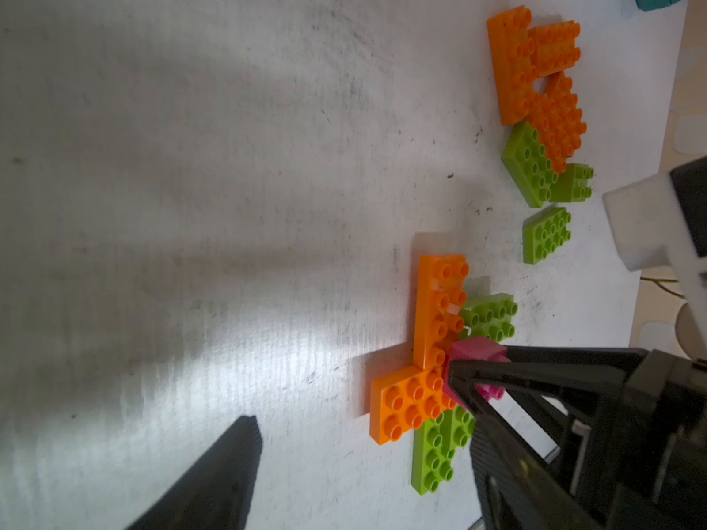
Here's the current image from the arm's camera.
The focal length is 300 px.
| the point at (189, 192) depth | 11 cm |
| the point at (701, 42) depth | 46 cm |
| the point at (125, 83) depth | 10 cm |
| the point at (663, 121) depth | 44 cm |
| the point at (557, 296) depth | 31 cm |
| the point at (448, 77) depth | 17 cm |
